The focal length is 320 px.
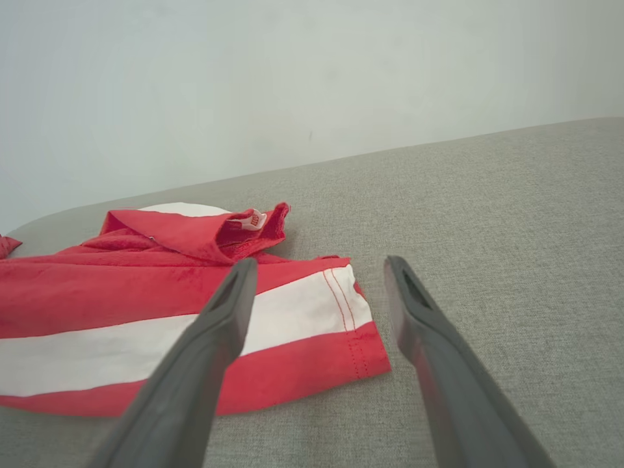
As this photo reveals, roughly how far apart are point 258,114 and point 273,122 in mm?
31

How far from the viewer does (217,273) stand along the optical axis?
0.758 feet

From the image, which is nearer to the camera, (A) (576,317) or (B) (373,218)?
(A) (576,317)

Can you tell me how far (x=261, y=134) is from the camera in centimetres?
63.7

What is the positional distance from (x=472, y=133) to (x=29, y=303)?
0.64 metres

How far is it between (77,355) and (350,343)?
0.19 meters

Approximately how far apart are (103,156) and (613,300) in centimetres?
85.5

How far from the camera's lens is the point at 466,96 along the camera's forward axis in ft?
1.79

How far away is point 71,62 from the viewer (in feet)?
2.05

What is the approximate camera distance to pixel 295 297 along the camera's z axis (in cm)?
19.6

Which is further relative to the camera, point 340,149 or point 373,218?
point 340,149

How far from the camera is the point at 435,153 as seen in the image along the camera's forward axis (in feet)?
1.24

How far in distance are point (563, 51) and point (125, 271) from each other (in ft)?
2.20

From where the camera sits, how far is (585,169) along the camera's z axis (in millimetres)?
273

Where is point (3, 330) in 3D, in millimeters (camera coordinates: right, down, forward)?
(-225, 70, 231)

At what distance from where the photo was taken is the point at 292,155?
64.9cm

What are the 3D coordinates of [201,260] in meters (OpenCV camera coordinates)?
(-0.082, 0.020, 0.240)

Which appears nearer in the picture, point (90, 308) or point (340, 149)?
point (90, 308)

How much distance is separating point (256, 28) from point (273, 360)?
557mm

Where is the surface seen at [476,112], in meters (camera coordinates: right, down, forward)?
(0.288, -0.214, 0.554)

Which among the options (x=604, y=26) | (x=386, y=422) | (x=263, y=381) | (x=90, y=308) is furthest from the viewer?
(x=604, y=26)

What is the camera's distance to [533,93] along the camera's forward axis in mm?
524

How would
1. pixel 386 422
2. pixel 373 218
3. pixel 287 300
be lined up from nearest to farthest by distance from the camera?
pixel 386 422
pixel 287 300
pixel 373 218
